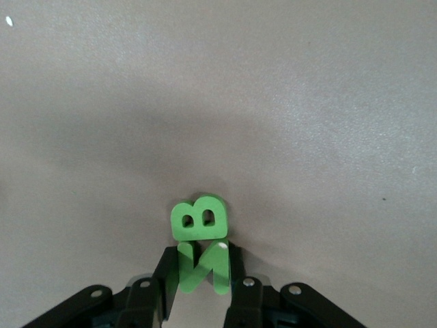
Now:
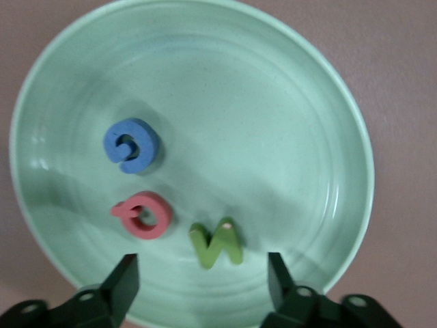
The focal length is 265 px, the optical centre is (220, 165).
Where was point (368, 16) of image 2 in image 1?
out of view
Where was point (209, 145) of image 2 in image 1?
out of view
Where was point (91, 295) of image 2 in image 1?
on the gripper
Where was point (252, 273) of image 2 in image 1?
out of view
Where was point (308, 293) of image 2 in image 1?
on the gripper
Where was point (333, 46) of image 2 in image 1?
out of view
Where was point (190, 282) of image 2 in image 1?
out of view
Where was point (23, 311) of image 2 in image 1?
on the gripper
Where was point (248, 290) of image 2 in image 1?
out of view
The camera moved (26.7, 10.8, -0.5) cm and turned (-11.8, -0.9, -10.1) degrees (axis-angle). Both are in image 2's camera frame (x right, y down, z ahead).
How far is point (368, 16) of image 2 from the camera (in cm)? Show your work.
Same point in image 1: out of view, so can't triangulate
Depth ≈ 12.9 cm
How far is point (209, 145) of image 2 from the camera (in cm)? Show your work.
Same point in image 1: out of view, so can't triangulate
Depth ≈ 15.5 cm
